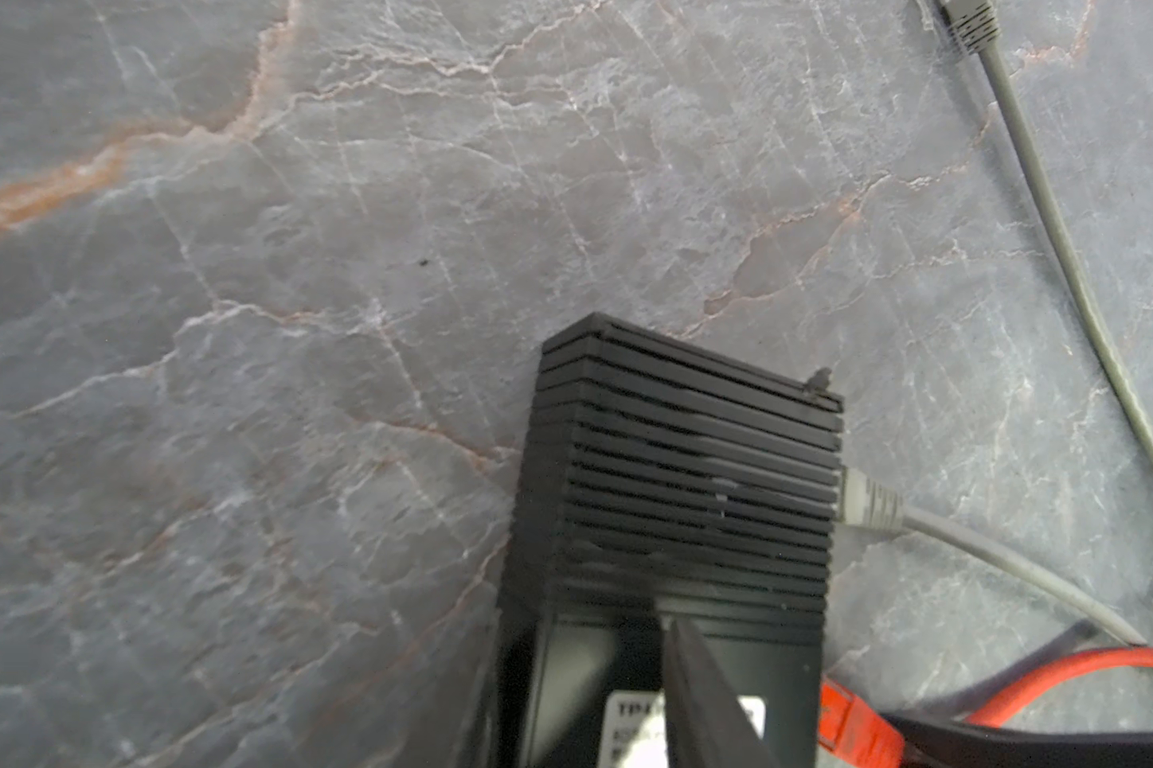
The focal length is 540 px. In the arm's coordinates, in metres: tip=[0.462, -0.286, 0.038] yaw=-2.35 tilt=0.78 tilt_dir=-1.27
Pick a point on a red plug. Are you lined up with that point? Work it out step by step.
Red plug: at (858, 734)
Spot straight below the gripper: (568, 661)
Offset right in the picture: about 0.078 m
Offset up in the picture: about -0.027 m
Picture right, in the arm's axes = (cos(yaw), sin(yaw)) = (cos(-2.35), sin(-2.35)) = (-0.703, -0.711)
Picture up, in the arm's axes = (-sin(yaw), cos(yaw)) = (0.711, -0.703)
Move = offset right * picture right + offset up * picture up = 0.078 * (-0.703, -0.711) + (-0.027) * (0.711, -0.703) = (-0.074, -0.036) m
Target = tip + move = (0.462, -0.286) + (-0.074, -0.036) = (0.388, -0.322) m
Distance to move = sqrt((-0.074)^2 + (-0.036)^2) = 0.082 m
Lined up (within 0.02 m)? 0.082 >= 0.02, so no
